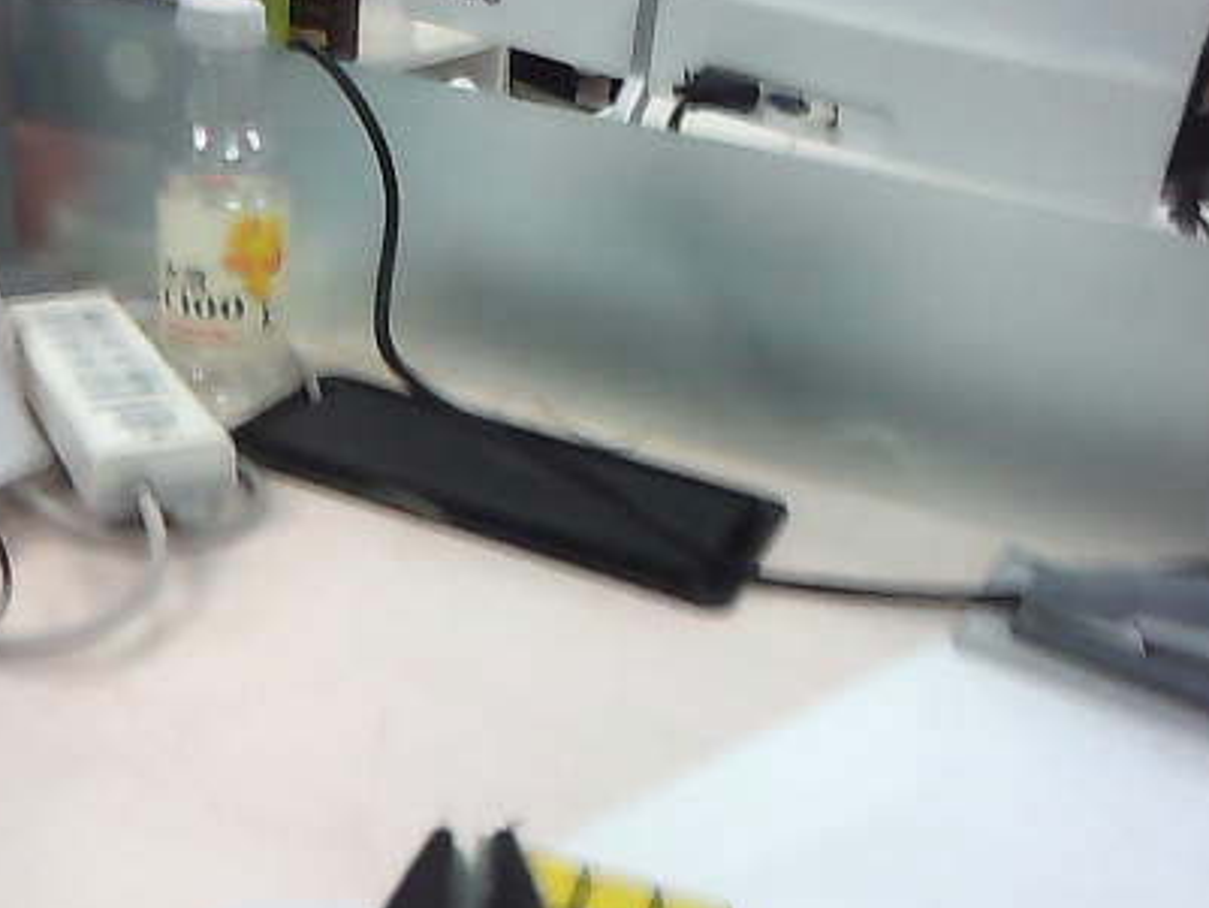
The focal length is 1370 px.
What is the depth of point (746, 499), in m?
0.657
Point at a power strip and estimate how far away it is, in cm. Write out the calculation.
Position in the image: (128, 423)
Edge pixels: (51, 444), (177, 377)
Size in pixels = sqrt((177 - 51)^2 + (444 - 377)^2) = 143 px
True size: about 6.0 cm
Distance from the camera = focal length * true size / size in pixels = 1370 * 6.0 / 143 = 57.5 cm
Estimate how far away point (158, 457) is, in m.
0.556
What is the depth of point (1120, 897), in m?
0.442
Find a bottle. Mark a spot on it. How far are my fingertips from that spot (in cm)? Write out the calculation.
Where the fingertips would meet: at (468, 849), depth: about 9.6 cm
Bottle: at (227, 200), depth: about 65.5 cm
Forward = object depth - fingertip depth = 65.5 - 9.6 = 55.9 cm
Right of the fingertips: about -16.7 cm
Down from the fingertips: about -9.2 cm
Straight-line distance = sqrt(forward^2 + right^2 + down^2) = sqrt(55.9^2 + (-16.7)^2 + (-9.2)^2) = 59.1 cm
